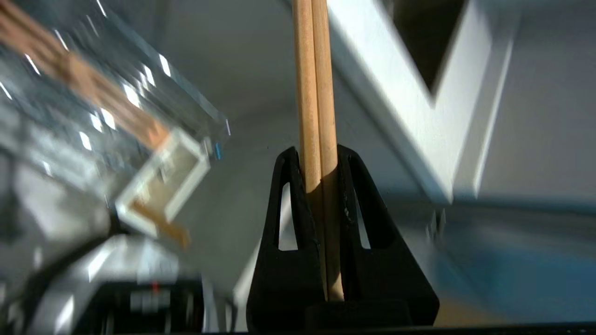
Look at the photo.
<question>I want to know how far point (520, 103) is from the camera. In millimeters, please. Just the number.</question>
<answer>637</answer>
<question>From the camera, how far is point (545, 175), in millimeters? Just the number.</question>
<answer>522</answer>
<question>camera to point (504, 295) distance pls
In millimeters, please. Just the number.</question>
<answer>510</answer>
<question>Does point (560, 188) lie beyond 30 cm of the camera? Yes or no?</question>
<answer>yes</answer>
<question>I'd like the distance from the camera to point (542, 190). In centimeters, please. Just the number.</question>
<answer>51.0</answer>
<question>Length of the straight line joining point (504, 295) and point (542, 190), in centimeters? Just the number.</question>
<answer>19.1</answer>
